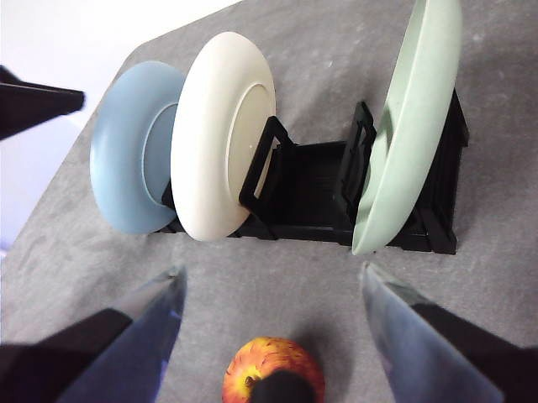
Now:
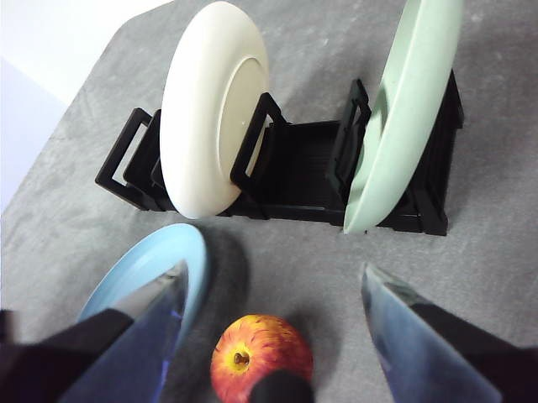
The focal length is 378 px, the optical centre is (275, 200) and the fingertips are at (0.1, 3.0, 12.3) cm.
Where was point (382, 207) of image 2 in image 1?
[390, 227]
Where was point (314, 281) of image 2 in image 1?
[324, 302]
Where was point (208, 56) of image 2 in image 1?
[217, 85]
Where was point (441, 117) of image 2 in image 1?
[446, 137]
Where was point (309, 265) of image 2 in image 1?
[319, 286]
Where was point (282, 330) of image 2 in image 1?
[293, 352]
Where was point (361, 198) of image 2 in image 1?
[368, 218]
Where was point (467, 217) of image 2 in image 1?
[476, 236]
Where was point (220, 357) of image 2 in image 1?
[232, 380]
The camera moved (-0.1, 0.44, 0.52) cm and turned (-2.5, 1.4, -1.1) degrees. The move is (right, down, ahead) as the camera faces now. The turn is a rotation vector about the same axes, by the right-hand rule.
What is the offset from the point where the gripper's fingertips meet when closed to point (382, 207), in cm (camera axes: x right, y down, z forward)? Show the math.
Same point in image 1: (390, 227)
Lens distortion: small
With the camera's turn undone = (390, 227) rotated by (2.5, -1.4, 1.1) degrees = (379, 212)
Shift in y = 212 - 207 = 5 px, too small to triangulate
Estimated depth ≈ 22.3 cm
Right of the camera = (x - centre x) × depth / focal length = (382 - 275) × 22.3 / 378 = 6.3 cm
Down from the camera = (y - centre y) × depth / focal length = (207 - 200) × 22.3 / 378 = 0.4 cm
Offset = (right, down, depth) - fingertips = (6.3, 0.4, 22.3) - (0.1, 3.0, 12.3) = (6.2, -2.6, 10.0) cm
Between the fingers? no
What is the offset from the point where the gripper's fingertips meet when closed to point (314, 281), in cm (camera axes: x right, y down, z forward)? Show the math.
Same point in image 1: (324, 302)
Lens distortion: small
With the camera's turn undone = (324, 302) rotated by (2.5, -1.4, 1.1) degrees = (312, 285)
Shift in y = 285 - 281 = 4 px, too small to triangulate
Estimated depth ≈ 34.4 cm
Right of the camera = (x - centre x) × depth / focal length = (314 - 275) × 34.4 / 378 = 3.5 cm
Down from the camera = (y - centre y) × depth / focal length = (281 - 200) × 34.4 / 378 = 7.4 cm
Offset = (right, down, depth) - fingertips = (3.5, 7.4, 34.4) - (0.1, 3.0, 12.3) = (3.4, 4.4, 22.1) cm
Between the fingers? no
